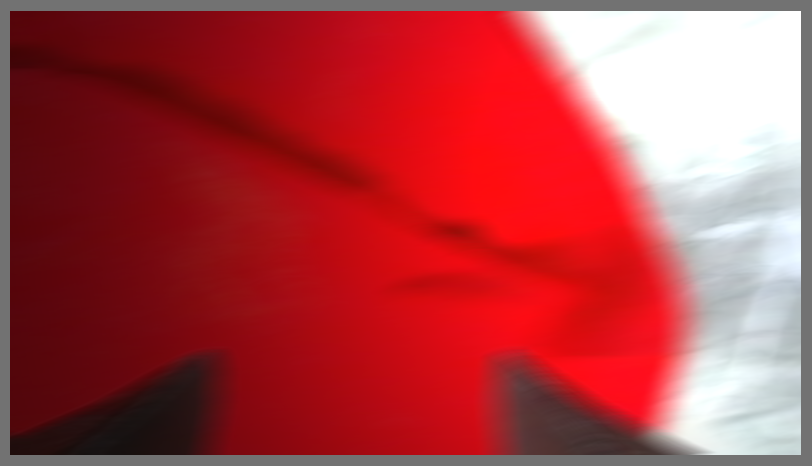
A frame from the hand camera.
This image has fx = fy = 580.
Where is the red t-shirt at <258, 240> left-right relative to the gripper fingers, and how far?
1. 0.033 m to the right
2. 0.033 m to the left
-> 2
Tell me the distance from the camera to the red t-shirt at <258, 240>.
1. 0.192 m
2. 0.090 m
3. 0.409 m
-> 1
